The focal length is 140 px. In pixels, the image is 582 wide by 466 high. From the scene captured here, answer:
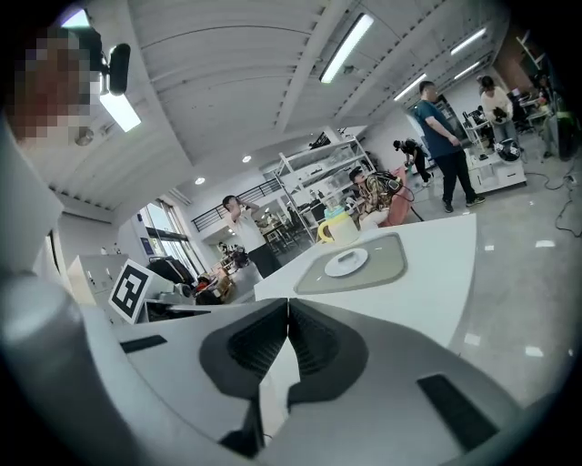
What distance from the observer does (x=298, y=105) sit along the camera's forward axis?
2.215 metres

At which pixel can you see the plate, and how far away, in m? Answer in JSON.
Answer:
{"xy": [347, 264], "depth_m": 0.403}

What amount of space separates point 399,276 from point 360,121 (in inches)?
208.95

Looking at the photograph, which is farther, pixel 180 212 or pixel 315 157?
pixel 180 212

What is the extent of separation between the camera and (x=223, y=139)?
84.08 inches

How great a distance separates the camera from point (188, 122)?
1372 mm

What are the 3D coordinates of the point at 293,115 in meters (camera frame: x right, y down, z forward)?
(0.071, -2.492, 2.465)

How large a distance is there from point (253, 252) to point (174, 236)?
16.634 ft

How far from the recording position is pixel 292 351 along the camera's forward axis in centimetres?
22.5

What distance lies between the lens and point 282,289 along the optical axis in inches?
21.12

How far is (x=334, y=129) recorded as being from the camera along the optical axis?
309.7 cm

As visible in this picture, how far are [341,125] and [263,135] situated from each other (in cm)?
246.8

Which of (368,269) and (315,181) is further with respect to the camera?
(315,181)

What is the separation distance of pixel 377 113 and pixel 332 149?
10.923 ft

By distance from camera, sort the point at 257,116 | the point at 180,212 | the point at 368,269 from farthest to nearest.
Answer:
the point at 180,212
the point at 257,116
the point at 368,269

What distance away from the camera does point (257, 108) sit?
6.125 ft

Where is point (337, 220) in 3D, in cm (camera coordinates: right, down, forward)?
(20.8, -4.1, 57.8)

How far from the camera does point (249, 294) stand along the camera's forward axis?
2.224 metres
